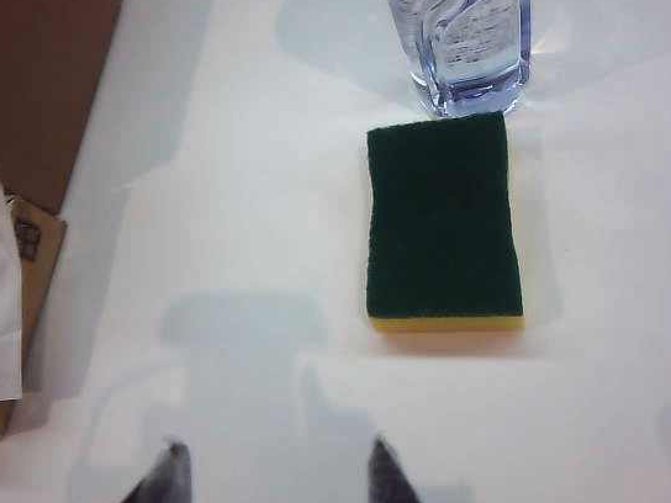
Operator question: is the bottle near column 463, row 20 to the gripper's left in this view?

no

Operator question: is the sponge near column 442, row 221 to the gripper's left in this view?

no

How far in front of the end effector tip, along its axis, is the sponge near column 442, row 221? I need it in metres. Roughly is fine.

I'd say 0.17 m.

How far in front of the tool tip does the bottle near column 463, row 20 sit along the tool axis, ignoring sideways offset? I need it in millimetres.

Around 191 mm forward.

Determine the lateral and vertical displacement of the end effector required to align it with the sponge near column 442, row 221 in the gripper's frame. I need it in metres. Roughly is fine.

The gripper should go 0.06 m right and 0.05 m down.

